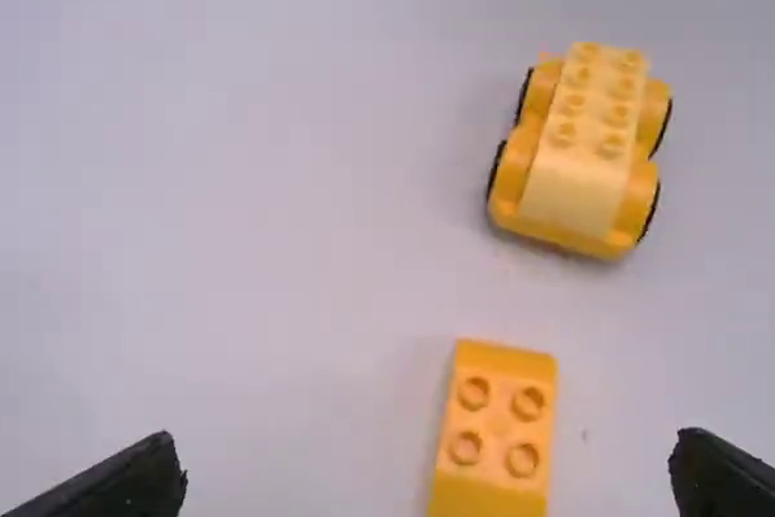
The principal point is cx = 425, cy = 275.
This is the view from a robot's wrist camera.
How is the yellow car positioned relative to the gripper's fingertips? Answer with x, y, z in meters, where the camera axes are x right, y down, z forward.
(0.050, -0.067, 0.078)
